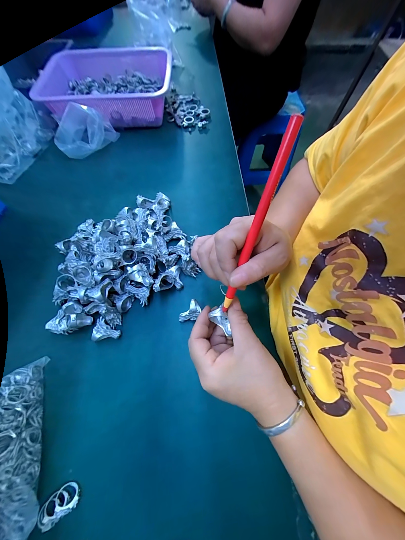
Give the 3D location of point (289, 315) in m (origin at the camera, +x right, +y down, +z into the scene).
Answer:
(0.097, 0.051, 0.211)

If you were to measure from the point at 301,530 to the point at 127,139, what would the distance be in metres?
0.718

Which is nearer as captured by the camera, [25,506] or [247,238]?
[247,238]

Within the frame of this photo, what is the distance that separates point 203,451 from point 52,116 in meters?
0.710

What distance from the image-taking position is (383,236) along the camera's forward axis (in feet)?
0.453

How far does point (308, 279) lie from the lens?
0.199m

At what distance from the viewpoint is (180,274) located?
0.322m

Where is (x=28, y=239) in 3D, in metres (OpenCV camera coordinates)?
(-0.339, -0.059, 0.368)

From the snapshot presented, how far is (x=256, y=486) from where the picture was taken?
0.217 m

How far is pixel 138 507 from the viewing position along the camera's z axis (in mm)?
211

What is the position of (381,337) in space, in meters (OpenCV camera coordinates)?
(0.131, 0.049, 0.138)

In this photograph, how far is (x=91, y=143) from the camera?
418 millimetres

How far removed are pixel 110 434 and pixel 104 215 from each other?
0.366m

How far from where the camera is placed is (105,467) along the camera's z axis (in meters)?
0.226

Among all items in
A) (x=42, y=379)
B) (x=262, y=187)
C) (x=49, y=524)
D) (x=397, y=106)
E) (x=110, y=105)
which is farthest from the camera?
(x=262, y=187)

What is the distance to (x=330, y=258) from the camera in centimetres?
18.3

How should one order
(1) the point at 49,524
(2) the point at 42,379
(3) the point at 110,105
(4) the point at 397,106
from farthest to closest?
(3) the point at 110,105 → (2) the point at 42,379 → (1) the point at 49,524 → (4) the point at 397,106

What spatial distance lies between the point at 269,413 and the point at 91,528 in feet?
0.793

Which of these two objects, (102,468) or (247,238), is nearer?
(247,238)

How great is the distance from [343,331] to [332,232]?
89 mm

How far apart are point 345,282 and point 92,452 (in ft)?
1.116

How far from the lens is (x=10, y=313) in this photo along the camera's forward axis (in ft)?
1.004

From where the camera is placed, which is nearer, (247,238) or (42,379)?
(247,238)
